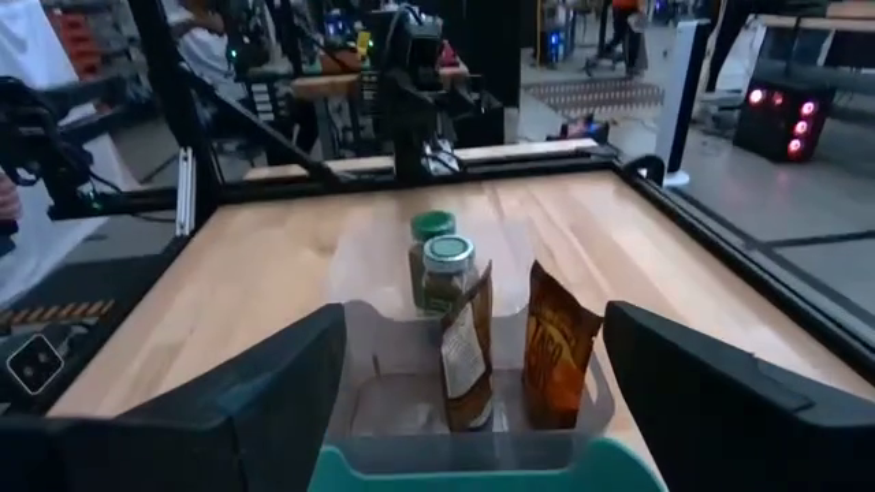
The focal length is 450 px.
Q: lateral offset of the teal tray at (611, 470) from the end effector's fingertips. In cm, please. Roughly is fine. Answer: right 9
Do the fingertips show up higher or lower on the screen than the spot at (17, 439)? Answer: higher
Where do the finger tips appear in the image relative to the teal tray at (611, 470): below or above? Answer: above
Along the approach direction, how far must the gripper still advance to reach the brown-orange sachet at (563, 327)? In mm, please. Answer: 172
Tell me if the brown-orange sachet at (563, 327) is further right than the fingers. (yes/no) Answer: yes
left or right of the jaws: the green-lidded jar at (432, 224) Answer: left
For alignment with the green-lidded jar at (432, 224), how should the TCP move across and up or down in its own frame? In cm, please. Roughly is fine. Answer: left 2; down 7
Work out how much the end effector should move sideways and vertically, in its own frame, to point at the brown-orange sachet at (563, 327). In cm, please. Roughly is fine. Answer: right 8; down 10
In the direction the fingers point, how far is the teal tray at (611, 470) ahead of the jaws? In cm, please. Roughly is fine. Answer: 10
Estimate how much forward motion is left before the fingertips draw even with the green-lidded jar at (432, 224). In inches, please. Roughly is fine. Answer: 12
